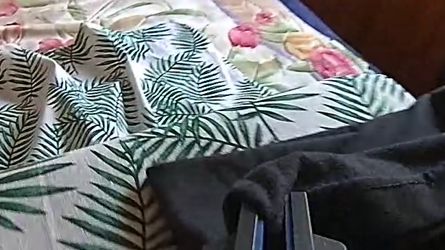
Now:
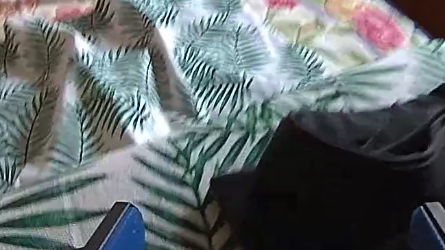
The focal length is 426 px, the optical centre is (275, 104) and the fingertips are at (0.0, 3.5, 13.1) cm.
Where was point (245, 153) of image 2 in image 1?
[177, 151]
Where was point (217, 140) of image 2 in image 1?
[156, 142]
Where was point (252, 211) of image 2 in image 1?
[175, 191]
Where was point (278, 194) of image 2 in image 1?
[195, 183]
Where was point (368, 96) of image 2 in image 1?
[282, 115]
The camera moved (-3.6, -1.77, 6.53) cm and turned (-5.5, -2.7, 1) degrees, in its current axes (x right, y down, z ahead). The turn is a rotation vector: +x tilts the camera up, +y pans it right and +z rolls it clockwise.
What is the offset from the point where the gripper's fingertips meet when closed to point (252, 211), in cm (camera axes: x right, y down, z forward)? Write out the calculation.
In image 1: (175, 191)
Lens distortion: small
With the camera's turn undone = (175, 191) rotated by (5.5, 2.7, -1) degrees = (198, 150)
Shift in y = 150 - 211 = -61 px
Pixels from centre = 150 - 104 = 46 px
Depth = (focal length · move down - pixels from centre · move ahead) / shift = (426 · (-1.77) - 46 · 6.53) / (-61) = (-754.02 - 300.38) / (-61) = -1054.4 / (-61) = 17.3 cm
Right of the camera = (x - centre x) · depth / focal length = (252 - 275) · 17.3 / 426 = -0.9 cm
Down from the camera = (y - centre y) · depth / focal length = (211 - 104) · 17.3 / 426 = 4.3 cm
Offset = (right, down, depth) - fingertips = (-0.9, 4.3, 17.3) - (0.0, 3.5, 13.1) = (-0.9, 0.8, 4.2) cm
Between the fingers? no
